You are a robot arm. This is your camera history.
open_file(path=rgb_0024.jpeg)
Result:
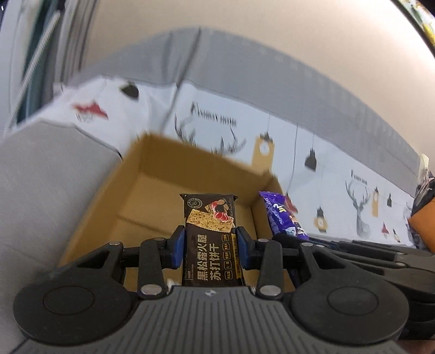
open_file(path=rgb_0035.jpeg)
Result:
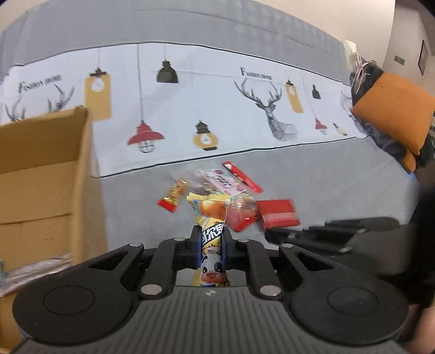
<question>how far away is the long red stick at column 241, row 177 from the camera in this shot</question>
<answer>40.8 centimeters</answer>
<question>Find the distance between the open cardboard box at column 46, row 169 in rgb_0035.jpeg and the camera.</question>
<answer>28.0 centimeters</answer>
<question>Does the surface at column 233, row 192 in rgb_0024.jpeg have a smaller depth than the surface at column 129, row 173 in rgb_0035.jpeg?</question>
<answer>no</answer>
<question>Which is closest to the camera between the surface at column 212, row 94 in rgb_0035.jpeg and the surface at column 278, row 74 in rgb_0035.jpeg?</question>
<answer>the surface at column 212, row 94 in rgb_0035.jpeg</answer>
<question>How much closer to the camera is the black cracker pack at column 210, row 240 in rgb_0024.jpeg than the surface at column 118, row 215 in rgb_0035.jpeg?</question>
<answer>16.2 centimeters</answer>
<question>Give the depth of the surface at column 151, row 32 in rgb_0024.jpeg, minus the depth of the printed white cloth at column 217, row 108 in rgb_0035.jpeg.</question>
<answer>13.6 centimeters</answer>
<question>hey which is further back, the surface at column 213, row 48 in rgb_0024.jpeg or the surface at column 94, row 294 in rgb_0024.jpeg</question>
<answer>the surface at column 213, row 48 in rgb_0024.jpeg</answer>
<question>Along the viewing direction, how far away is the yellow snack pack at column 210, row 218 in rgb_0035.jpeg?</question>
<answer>14.4 centimeters</answer>
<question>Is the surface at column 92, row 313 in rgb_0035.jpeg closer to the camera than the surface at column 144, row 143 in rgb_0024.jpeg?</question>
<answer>yes</answer>
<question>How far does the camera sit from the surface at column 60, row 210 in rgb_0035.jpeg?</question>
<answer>23.8 centimeters</answer>
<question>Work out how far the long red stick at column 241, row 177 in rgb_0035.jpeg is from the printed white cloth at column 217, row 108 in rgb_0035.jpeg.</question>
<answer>19.9 centimeters</answer>
